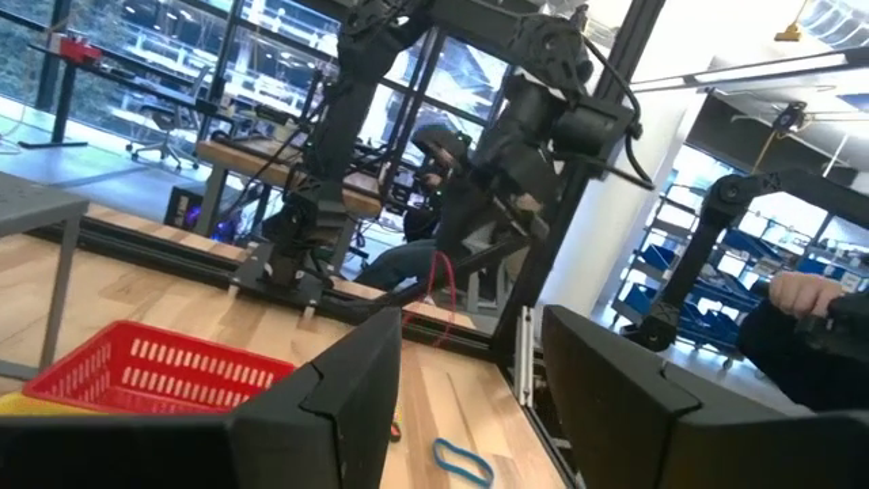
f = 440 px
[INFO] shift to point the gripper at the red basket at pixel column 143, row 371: 26.0 cm left and 16.8 cm down
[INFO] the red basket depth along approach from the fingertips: 21.4 cm
